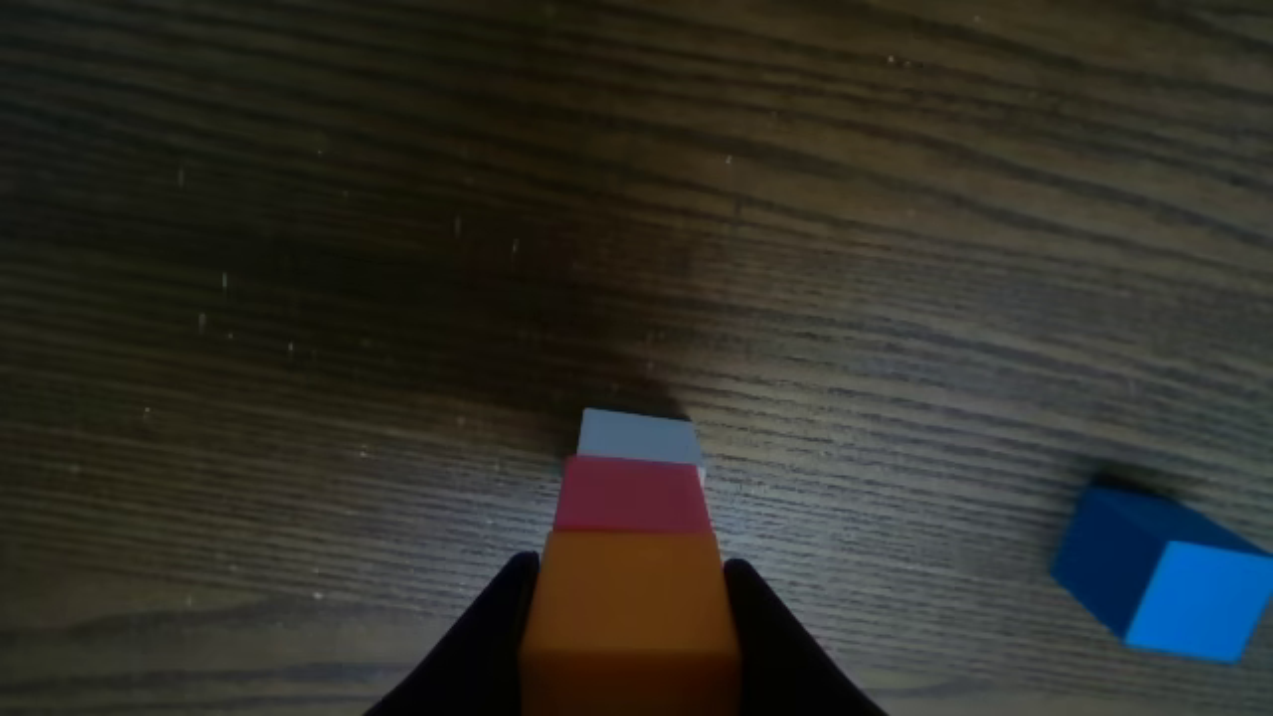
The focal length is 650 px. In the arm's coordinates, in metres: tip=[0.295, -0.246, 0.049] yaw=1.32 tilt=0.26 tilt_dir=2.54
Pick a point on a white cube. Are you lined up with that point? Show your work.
White cube: at (639, 434)
Spot straight below the gripper: (623, 598)
Offset right in the picture ≈ 0.005 m
Offset up in the picture ≈ 0.009 m
Picture right, in the arm's axes = (cos(yaw), sin(yaw)) = (cos(1.32), sin(1.32)) = (0.248, 0.969)
Picture up, in the arm's axes = (-sin(yaw), cos(yaw)) = (-0.969, 0.248)
Move = offset right × picture right + offset up × picture up = 0.005 × (0.248, 0.969) + 0.009 × (-0.969, 0.248) = (-0.007, 0.007) m
New position = tip + move = (0.295, -0.246) + (-0.007, 0.007) = (0.288, -0.239) m
Distance to move = √((-0.007)² + 0.007²) = 0.010 m
Lined up (within 0.02 m)? 0.010 < 0.02, so yes
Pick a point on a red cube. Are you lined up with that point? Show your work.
Red cube: at (633, 494)
Spot straight below the gripper: (623, 598)
Offset right in the picture ≈ 0.002 m
Offset up in the picture ≈ 0.010 m
Picture right, in the arm's axes = (cos(yaw), sin(yaw)) = (cos(1.32), sin(1.32)) = (0.248, 0.969)
Picture up, in the arm's axes = (-sin(yaw), cos(yaw)) = (-0.969, 0.248)
Move = offset right × picture right + offset up × picture up = 0.002 × (0.248, 0.969) + 0.010 × (-0.969, 0.248) = (-0.009, 0.004) m
New position = tip + move = (0.295, -0.246) + (-0.009, 0.004) = (0.286, -0.242) m
Distance to move = √((-0.009)² + 0.004²) = 0.010 m
Lined up (within 0.02 m)? 0.010 < 0.02, so yes
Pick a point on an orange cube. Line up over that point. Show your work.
Orange cube: at (627, 619)
Spot straight below the gripper: (623, 598)
Offset right in the picture ≈ 0.000 m
Offset up in the picture ≈ 0.009 m (measured parallel to the ground, though from here the point appears below the landing spot)
Picture right, in the arm's axes = (cos(yaw), sin(yaw)) = (cos(1.32), sin(1.32)) = (0.248, 0.969)
Picture up, in the arm's axes = (-sin(yaw), cos(yaw)) = (-0.969, 0.248)
Move = offset right × picture right + offset up × picture up = 0.000 × (0.248, 0.969) + 0.009 × (-0.969, 0.248) = (-0.009, 0.002) m
New position = tip + move = (0.295, -0.246) + (-0.009, 0.002) = (0.286, -0.244) m
Distance to move = √((-0.009)² + 0.002²) = 0.009 m
Lined up before moving (within 0.02 m)? 0.009 < 0.02, so yes
